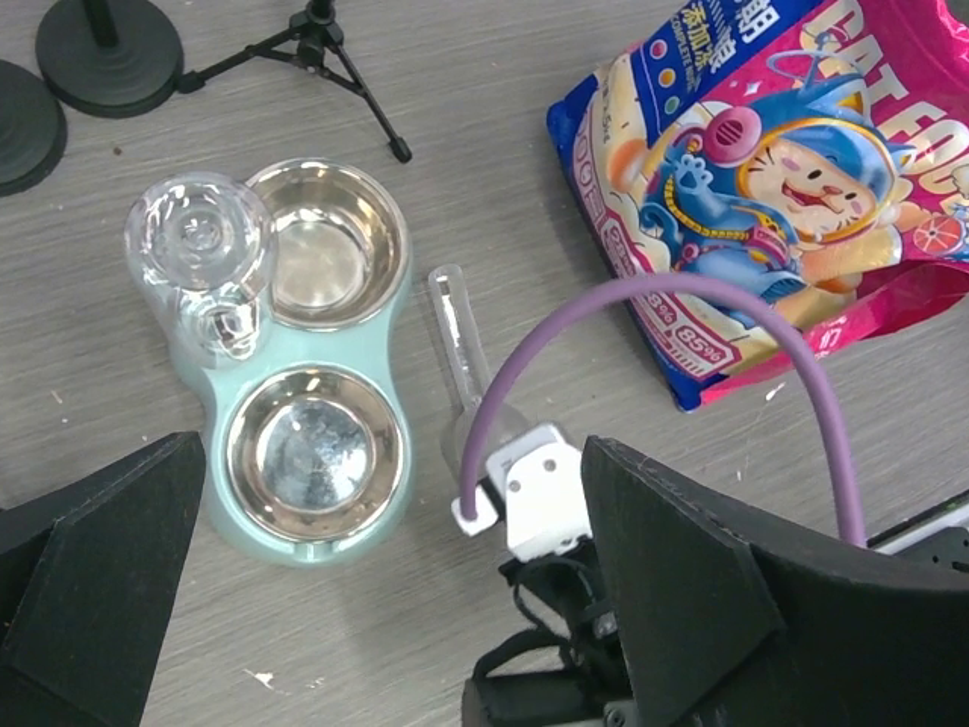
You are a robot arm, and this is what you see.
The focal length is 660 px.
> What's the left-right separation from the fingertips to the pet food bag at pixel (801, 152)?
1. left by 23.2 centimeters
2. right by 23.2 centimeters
2.
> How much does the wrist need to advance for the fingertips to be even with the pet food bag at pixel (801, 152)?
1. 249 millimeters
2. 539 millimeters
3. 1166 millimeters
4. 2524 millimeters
1.
